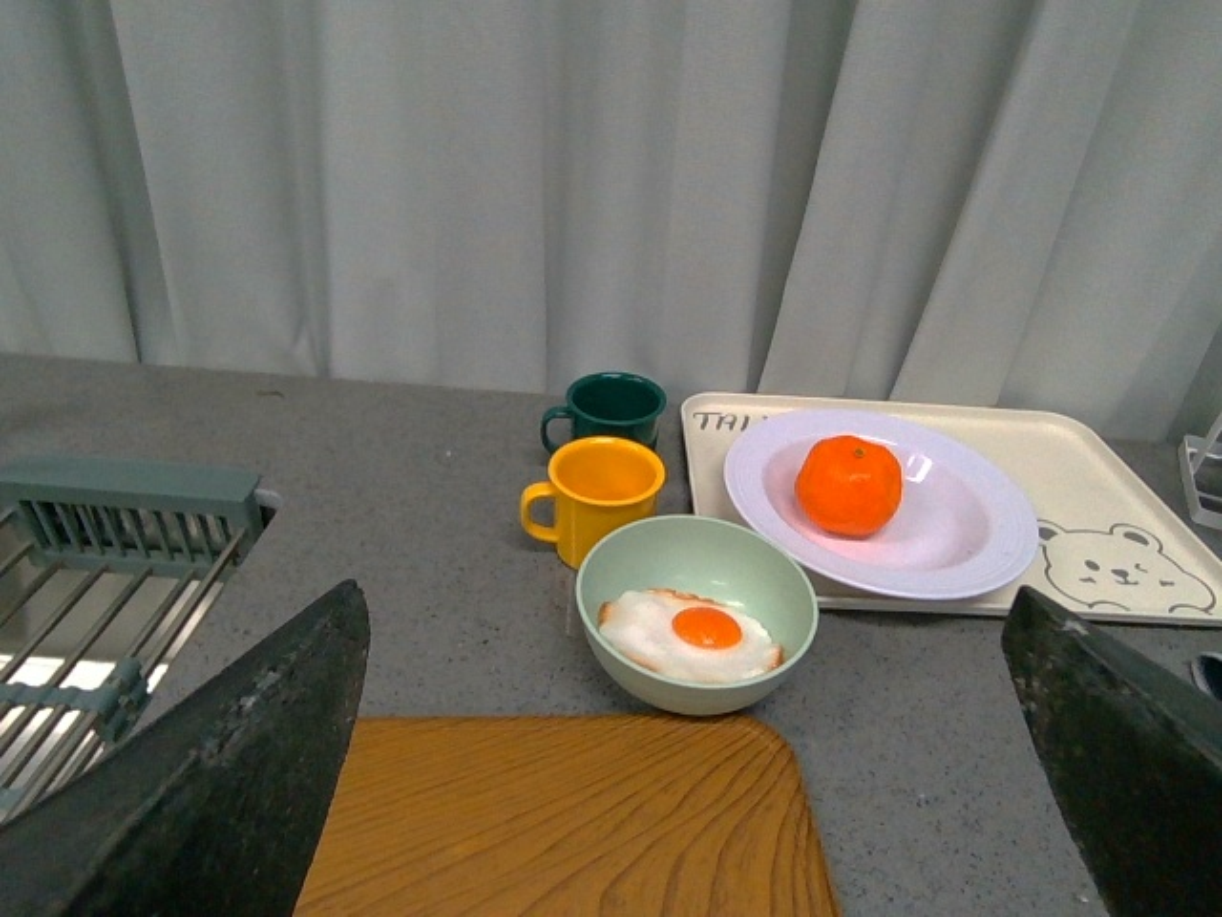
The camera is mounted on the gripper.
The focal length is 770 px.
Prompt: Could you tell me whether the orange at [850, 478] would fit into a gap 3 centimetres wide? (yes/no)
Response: No.

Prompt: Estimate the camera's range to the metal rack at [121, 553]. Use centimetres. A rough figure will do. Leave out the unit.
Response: 60

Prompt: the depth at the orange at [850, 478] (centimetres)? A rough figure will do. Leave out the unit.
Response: 53

